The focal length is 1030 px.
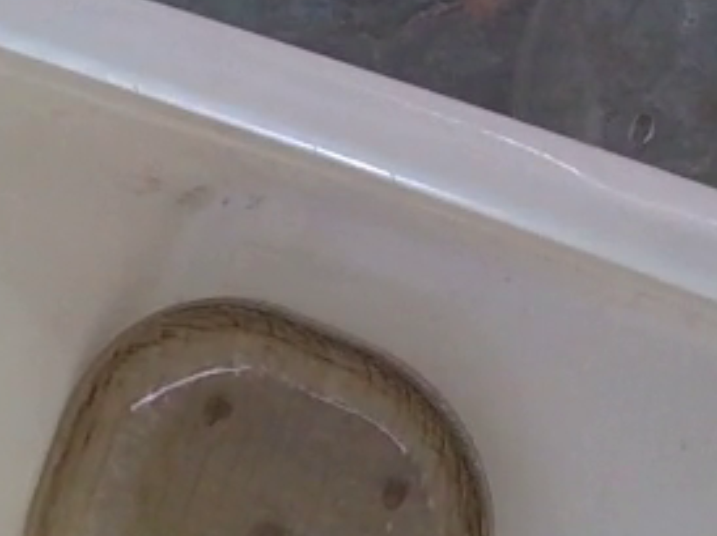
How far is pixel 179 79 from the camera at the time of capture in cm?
15.4

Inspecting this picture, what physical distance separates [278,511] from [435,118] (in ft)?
0.698

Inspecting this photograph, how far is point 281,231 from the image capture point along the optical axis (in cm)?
33.7

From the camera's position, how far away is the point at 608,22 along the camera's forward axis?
30.8cm

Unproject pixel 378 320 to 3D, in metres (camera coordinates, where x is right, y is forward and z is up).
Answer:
(0.006, 0.325, -0.017)

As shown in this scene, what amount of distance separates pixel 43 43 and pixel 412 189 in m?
0.065

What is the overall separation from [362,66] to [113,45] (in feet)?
0.597

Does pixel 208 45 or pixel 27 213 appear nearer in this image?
pixel 208 45

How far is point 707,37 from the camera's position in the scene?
298 millimetres

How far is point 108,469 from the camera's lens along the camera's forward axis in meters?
0.337

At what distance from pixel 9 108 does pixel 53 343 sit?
101mm

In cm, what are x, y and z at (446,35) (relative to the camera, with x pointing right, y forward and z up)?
(2.8, 32.4, 7.4)

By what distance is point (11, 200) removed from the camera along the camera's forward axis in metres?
0.273

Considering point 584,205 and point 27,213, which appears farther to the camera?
point 27,213

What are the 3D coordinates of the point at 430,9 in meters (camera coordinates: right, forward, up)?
(0.023, 0.327, 0.082)

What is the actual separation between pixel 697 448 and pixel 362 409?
3.95 inches

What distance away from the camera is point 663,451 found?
295 millimetres

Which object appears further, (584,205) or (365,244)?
(365,244)

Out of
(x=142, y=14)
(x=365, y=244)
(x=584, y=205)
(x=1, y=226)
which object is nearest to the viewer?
(x=584, y=205)

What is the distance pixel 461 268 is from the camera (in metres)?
0.316

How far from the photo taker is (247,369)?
0.330 m

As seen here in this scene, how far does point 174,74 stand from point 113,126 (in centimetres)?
12.4

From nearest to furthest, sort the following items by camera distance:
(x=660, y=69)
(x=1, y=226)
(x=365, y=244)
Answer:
(x=1, y=226) < (x=660, y=69) < (x=365, y=244)
